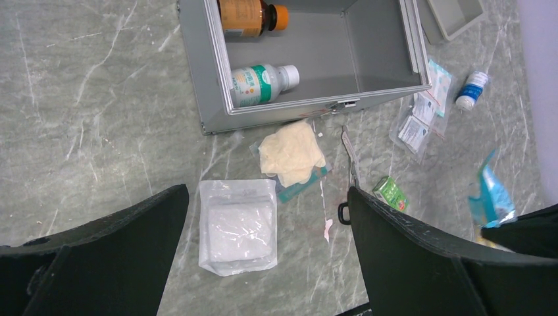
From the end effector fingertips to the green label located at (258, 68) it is twenty-one centimetres.
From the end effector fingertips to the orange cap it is twenty-seven centimetres.
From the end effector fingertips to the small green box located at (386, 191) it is thirty-two centimetres.
